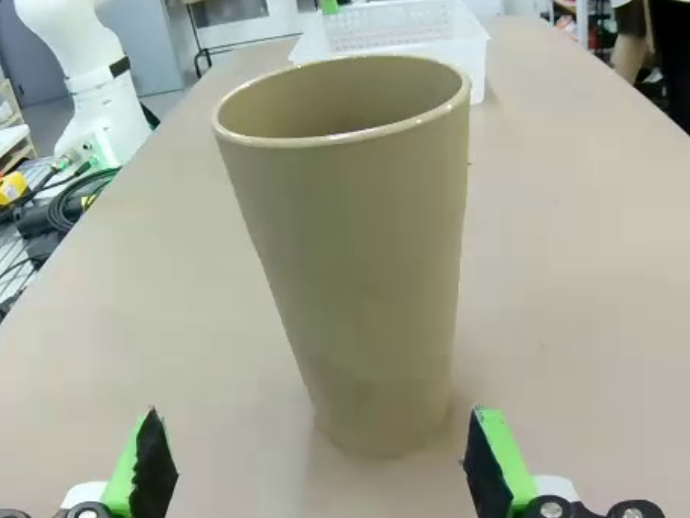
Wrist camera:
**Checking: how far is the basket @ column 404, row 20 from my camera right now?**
754 millimetres.

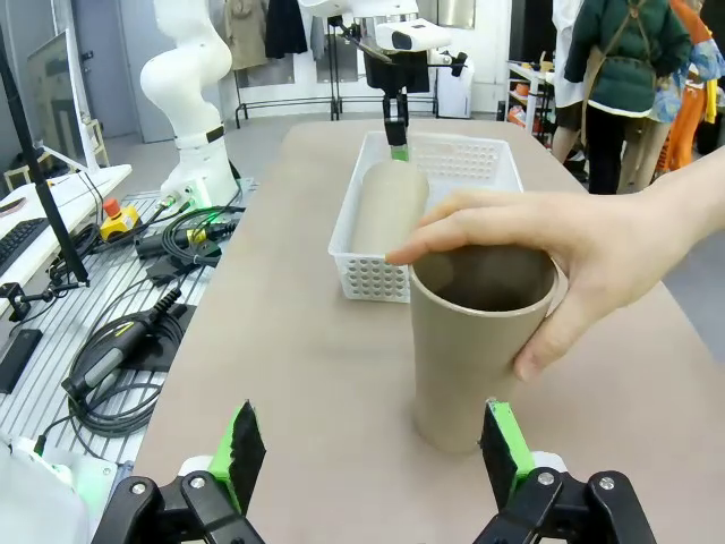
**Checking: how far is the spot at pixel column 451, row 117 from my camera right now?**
3834 millimetres.

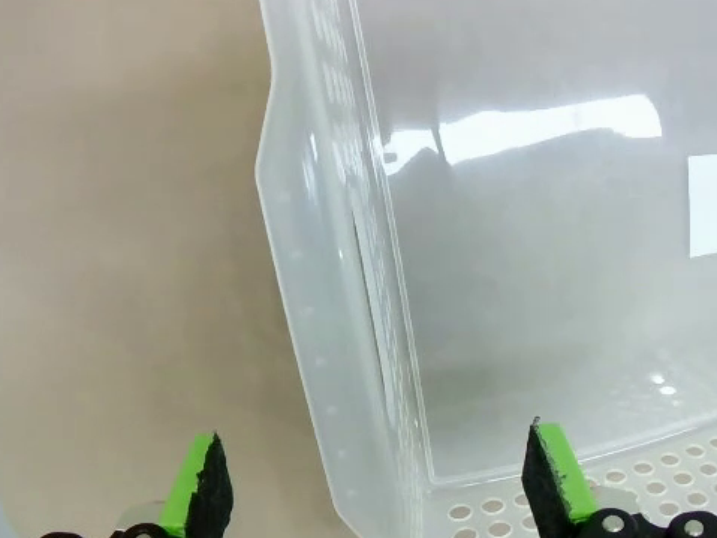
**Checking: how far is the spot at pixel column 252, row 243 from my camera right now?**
165 millimetres.

